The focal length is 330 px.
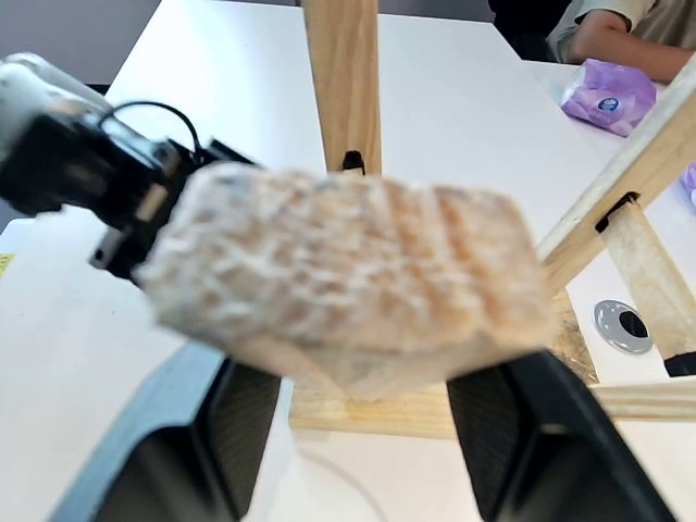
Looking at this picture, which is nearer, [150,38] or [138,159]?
[138,159]

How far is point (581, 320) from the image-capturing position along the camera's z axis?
0.306 metres

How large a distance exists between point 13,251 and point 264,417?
35.2 cm

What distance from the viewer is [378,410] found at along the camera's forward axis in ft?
0.773

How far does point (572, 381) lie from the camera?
6.2 centimetres

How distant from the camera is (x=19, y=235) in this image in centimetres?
30.0

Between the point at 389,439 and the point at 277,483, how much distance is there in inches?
3.09

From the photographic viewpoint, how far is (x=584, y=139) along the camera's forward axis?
0.481 metres

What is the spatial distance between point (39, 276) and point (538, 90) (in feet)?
2.325

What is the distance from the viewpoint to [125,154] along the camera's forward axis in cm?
17.2

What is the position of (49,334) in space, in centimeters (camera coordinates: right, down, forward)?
(-23.4, 4.4, 25.4)

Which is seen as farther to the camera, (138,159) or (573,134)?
(573,134)

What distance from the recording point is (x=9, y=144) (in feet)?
0.513

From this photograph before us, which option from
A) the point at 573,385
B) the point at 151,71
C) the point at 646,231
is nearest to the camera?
the point at 573,385

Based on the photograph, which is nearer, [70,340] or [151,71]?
[70,340]

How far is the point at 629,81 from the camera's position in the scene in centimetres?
48.6

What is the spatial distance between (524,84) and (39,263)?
0.699 meters

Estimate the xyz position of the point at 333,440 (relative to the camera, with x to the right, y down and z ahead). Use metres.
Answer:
(-0.013, 0.113, 0.228)

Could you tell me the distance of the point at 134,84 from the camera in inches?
17.64

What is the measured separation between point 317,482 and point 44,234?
32.6 cm

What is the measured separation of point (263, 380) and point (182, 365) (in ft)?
0.068

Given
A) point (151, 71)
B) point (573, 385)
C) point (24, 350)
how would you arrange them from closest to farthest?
point (573, 385)
point (24, 350)
point (151, 71)

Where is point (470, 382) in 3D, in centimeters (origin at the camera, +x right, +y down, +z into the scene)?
(2.8, 2.5, 7.9)
